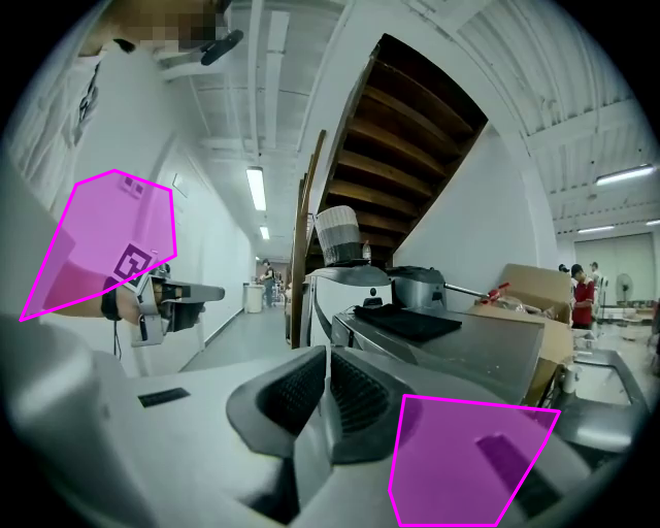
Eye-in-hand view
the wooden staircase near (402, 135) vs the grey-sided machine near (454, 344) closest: grey-sided machine
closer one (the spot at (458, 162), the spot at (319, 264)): spot at (458, 162)
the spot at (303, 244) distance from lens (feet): 6
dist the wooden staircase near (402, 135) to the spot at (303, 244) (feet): 5
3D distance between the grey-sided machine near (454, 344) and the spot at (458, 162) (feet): 6
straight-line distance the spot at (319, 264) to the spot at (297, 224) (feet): 2
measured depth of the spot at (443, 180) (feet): 4
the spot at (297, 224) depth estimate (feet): 6
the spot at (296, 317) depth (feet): 6
